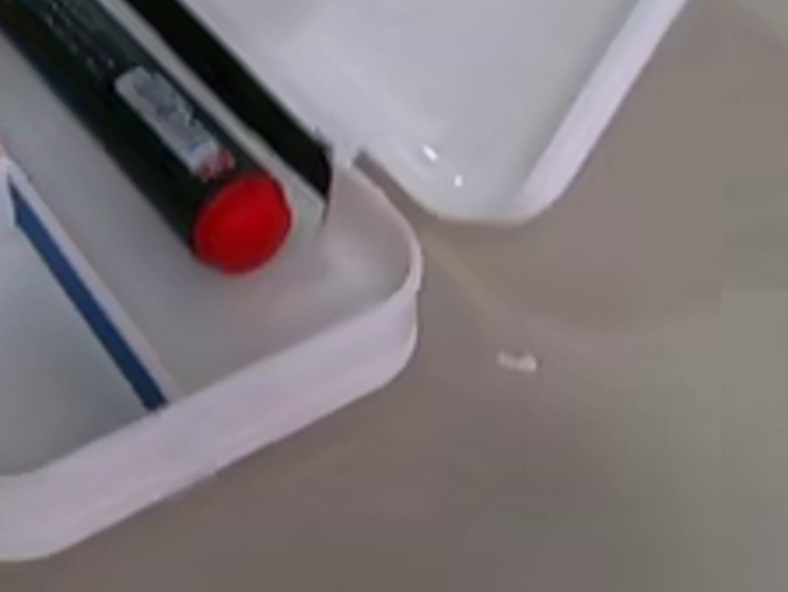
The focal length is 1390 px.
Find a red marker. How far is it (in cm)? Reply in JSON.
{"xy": [183, 162], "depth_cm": 23.1}
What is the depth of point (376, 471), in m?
0.216
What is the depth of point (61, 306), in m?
0.235
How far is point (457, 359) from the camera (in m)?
0.231
